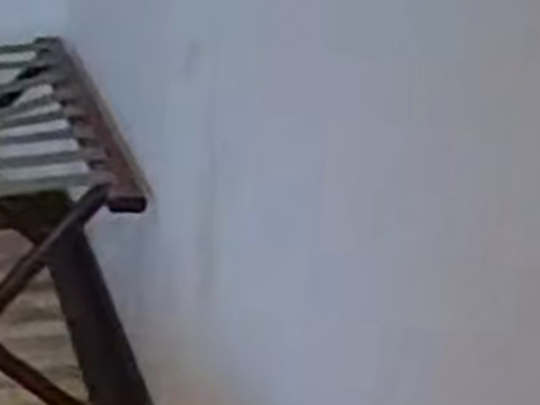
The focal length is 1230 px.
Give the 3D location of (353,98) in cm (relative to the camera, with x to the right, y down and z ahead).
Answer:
(8.4, -10.5, 125.8)

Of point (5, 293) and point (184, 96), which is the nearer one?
point (184, 96)

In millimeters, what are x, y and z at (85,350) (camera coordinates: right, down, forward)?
(-305, 246, 2038)

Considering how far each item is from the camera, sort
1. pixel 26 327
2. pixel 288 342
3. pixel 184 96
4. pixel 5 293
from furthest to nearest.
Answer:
pixel 26 327 > pixel 5 293 > pixel 184 96 > pixel 288 342

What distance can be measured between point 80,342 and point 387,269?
0.967 meters

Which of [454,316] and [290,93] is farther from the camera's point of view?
[290,93]

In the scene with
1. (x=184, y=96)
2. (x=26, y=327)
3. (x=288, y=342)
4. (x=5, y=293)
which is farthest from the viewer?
(x=26, y=327)

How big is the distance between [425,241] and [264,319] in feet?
0.714

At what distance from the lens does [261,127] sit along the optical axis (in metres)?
1.330

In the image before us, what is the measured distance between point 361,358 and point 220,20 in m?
0.407

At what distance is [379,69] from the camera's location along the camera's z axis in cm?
123.5

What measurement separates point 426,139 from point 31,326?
1.071 metres

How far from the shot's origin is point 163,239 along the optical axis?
1.623 m

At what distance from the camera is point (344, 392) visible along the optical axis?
4.006 ft

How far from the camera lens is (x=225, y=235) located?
1384 mm

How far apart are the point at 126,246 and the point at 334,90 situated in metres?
0.606

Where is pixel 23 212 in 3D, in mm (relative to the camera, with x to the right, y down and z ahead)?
(-453, 19, 2247)

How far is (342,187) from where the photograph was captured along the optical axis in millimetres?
1256

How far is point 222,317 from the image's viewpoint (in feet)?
4.608

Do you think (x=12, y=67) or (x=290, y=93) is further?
(x=12, y=67)

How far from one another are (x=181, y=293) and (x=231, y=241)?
0.661 feet

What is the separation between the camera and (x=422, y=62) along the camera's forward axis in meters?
1.193

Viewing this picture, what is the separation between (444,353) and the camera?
113.6 centimetres
